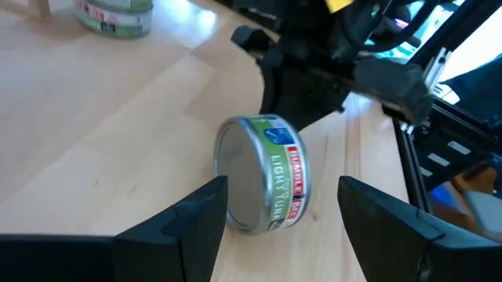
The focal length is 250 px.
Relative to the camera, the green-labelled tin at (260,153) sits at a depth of 0.15 m.
